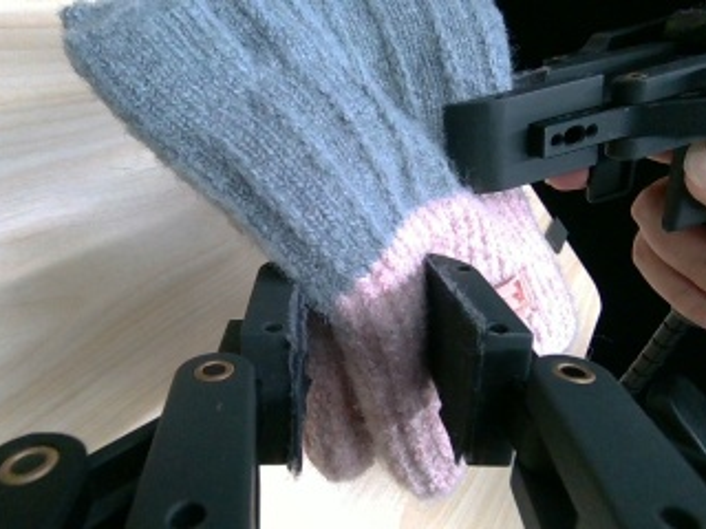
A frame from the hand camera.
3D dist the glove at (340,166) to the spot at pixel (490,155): 2.1 inches
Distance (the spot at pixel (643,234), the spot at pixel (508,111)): 4.1 inches
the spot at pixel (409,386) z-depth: 3.6 inches
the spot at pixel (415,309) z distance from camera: 3.6 inches
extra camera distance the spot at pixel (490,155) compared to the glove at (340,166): 1.4 inches
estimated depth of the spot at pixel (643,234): 7.4 inches
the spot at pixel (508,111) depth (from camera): 4.7 inches
